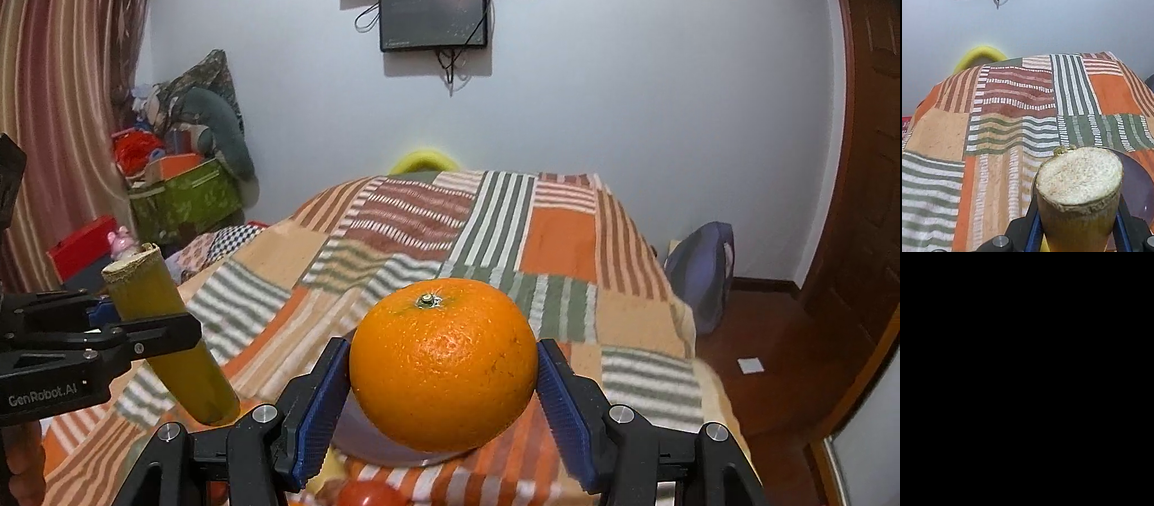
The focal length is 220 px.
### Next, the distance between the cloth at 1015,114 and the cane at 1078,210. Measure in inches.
16.6

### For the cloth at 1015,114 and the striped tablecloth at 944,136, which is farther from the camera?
cloth

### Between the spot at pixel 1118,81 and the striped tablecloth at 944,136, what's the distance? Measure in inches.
19.2

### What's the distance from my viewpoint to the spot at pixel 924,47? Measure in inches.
46.1

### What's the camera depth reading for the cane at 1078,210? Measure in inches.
2.9

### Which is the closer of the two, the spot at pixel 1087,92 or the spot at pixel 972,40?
spot at pixel 1087,92

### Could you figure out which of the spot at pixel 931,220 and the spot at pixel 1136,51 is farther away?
spot at pixel 1136,51

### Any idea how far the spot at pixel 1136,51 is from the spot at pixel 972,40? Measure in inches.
43.8

